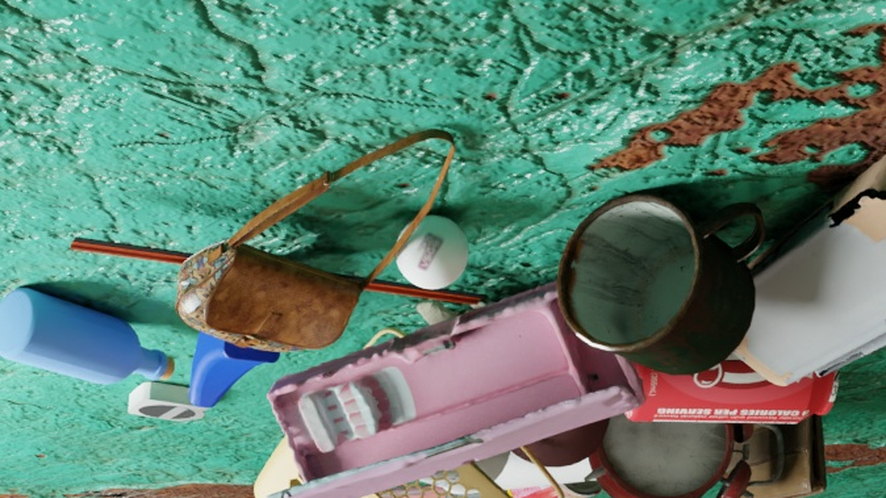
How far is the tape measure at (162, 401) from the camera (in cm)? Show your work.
Edge pixels: (127, 399), (207, 409)
Actual size ≈ 6.9 cm
Apparent size = √((207 - 127)² + (409 - 399)²) = 81 px
Focal length ≈ 1210 px
Distance from the camera = focal length · actual size / apparent size = 1210 · 6.9 / 81 = 103.1 cm
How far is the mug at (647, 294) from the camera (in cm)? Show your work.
Edge pixels: (557, 283), (754, 283)
Actual size ≈ 10.6 cm
Apparent size = 754 - 557 = 197 px
Distance from the camera = focal length · actual size / apparent size = 1210 · 10.6 / 197 = 65.1 cm
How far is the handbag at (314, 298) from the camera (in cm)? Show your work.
Edge pixels: (183, 321), (456, 144)
Actual size ≈ 16.9 cm
Apparent size = √((456 - 183)² + (321 - 144)²) = 325 px
Distance from the camera = focal length · actual size / apparent size = 1210 · 16.9 / 325 = 62.9 cm
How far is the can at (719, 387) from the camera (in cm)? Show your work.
Edge pixels: (642, 391), (837, 391)
Actual size ≈ 13.2 cm
Apparent size = 837 - 642 = 195 px
Distance from the camera = focal length · actual size / apparent size = 1210 · 13.2 / 195 = 81.9 cm
